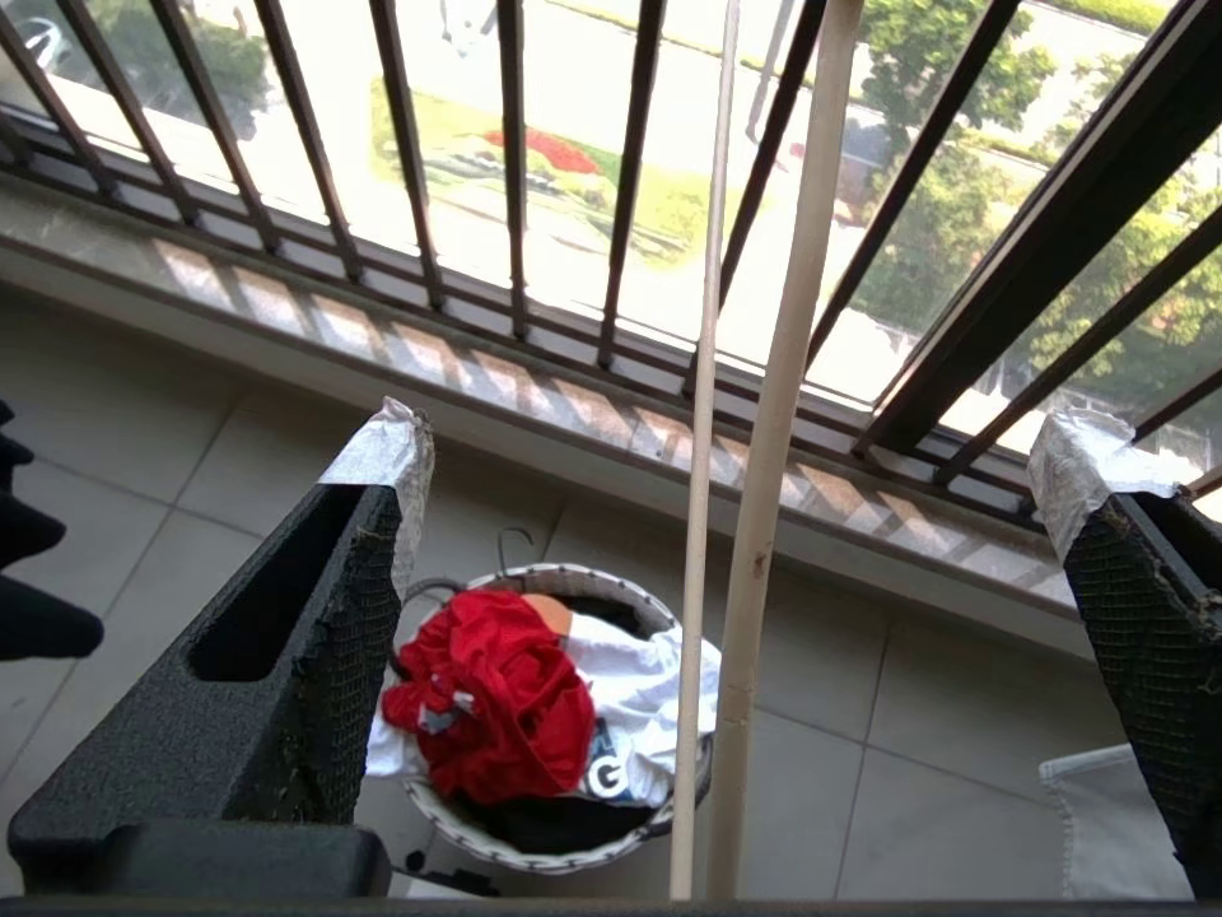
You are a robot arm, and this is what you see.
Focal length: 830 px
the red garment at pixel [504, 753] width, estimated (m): 0.191
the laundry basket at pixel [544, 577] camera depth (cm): 105.2
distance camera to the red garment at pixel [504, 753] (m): 0.879
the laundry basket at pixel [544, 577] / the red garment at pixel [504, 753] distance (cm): 23.8
